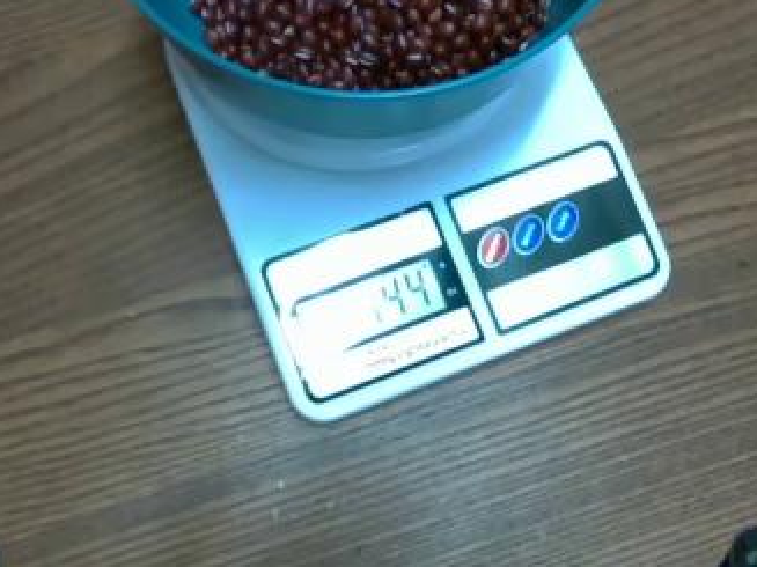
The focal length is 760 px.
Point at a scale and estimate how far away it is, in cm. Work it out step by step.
Pixel: (436, 246)
Edges: (234, 240), (603, 104)
Span in pixels = sqrt((603 - 234)^2 + (240 - 104)^2) = 393 px
Actual span ≈ 15.1 cm
Depth = focal length * actual span / span in pixels = 760 * 15.1 / 393 = 29.2 cm
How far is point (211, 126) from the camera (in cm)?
28.7
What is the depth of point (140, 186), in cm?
30.6
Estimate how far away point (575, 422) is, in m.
0.28
